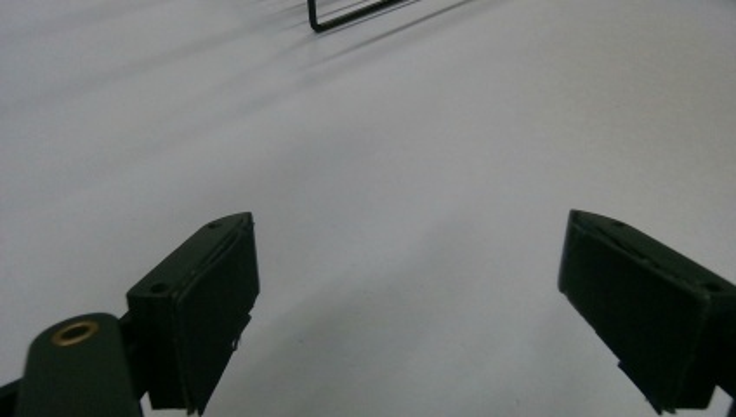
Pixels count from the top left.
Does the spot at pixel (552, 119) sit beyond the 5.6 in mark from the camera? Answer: Yes
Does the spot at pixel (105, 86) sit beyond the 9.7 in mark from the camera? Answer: No
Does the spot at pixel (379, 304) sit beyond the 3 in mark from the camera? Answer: Yes
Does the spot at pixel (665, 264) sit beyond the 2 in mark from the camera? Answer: Yes
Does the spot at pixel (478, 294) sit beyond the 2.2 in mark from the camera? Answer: Yes
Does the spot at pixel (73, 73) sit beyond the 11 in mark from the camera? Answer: No
